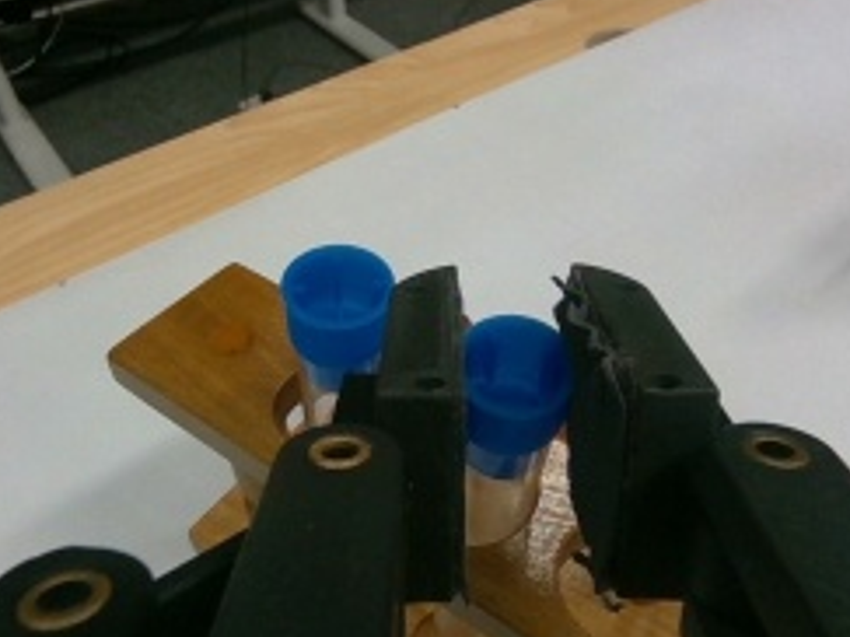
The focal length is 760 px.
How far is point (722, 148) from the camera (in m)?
0.35
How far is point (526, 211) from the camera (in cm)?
32.1
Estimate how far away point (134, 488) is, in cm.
22.6
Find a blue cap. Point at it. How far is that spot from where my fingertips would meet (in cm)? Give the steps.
Where the fingertips would meet: at (505, 359), depth: about 11.4 cm
Blue cap: at (334, 281), depth: about 9.9 cm
Ahead = object depth - fingertip depth = 9.9 - 11.4 = -1.5 cm
Right of the fingertips: about -2.3 cm
Down from the fingertips: about -1.1 cm
Straight-line distance = sqrt(ahead^2 + right^2 + down^2) = sqrt((-1.5)^2 + (-2.3)^2 + (-1.1)^2) = 3.0 cm
